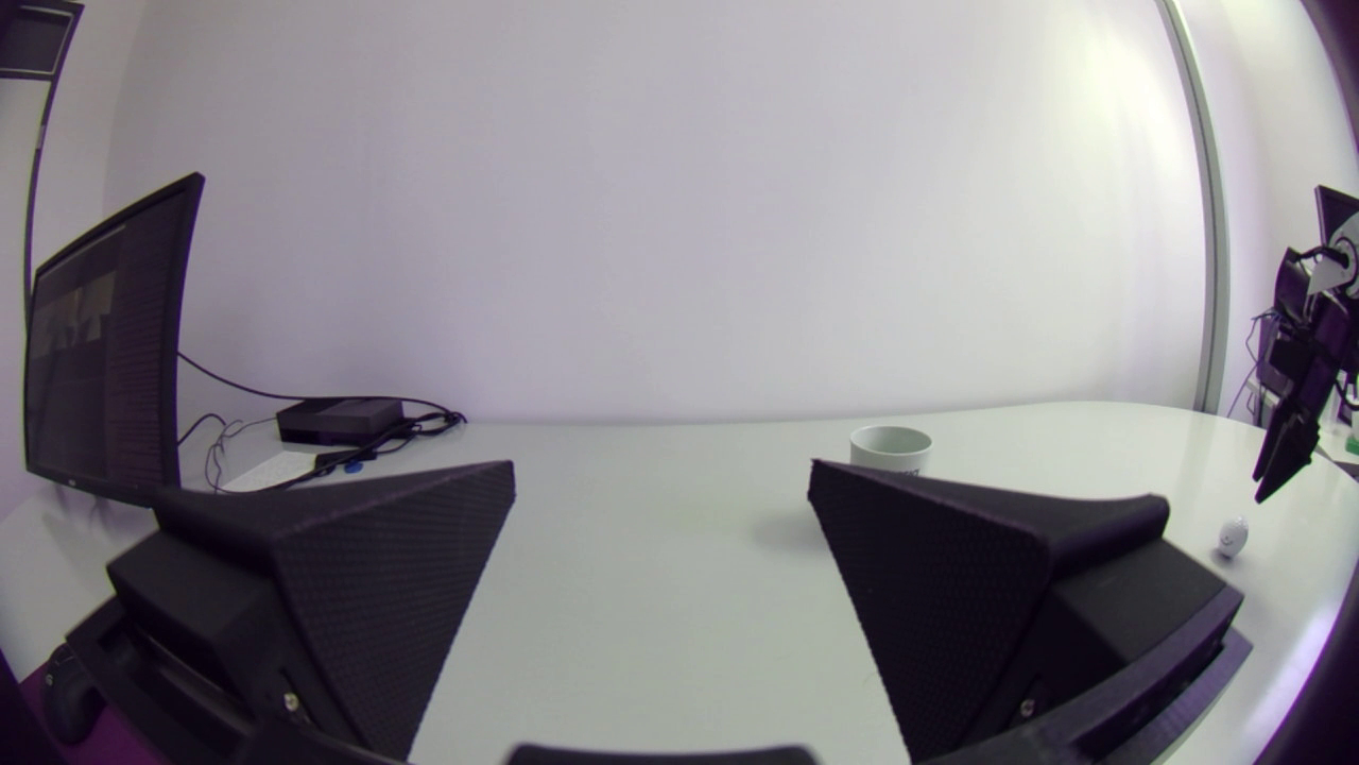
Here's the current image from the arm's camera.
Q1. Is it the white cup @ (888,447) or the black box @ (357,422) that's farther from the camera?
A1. black box

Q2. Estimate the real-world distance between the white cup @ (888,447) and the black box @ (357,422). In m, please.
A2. 0.767

